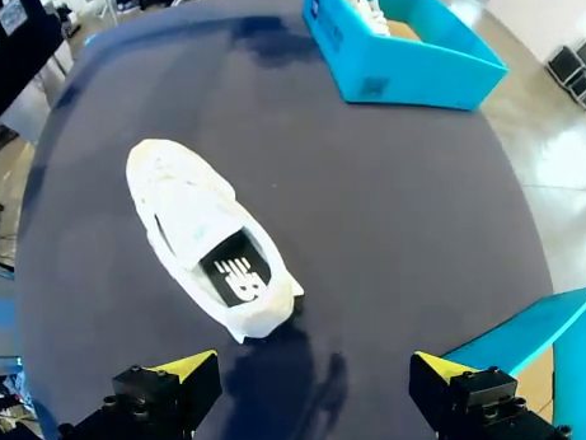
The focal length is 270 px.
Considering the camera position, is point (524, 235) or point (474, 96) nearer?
point (524, 235)

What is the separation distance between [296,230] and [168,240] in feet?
0.514

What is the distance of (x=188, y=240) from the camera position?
0.219 meters

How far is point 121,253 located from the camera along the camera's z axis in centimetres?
30.2

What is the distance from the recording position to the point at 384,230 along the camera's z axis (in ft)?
1.093

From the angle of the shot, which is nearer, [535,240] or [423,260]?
[423,260]

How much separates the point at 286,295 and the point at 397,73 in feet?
1.192

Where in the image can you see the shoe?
[210,252]

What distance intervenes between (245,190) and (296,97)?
0.188 m

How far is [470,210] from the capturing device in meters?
0.358

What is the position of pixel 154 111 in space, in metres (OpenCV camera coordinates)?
(-0.238, -0.193, 0.390)

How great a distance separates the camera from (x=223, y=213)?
232 millimetres

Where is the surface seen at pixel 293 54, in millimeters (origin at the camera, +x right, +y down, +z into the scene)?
(-7, -330, 457)

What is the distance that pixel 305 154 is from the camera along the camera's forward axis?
1.205ft

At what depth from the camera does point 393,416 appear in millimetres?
246

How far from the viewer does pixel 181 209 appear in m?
0.230

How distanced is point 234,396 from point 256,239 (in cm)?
18.4

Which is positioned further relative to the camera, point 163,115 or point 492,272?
point 163,115
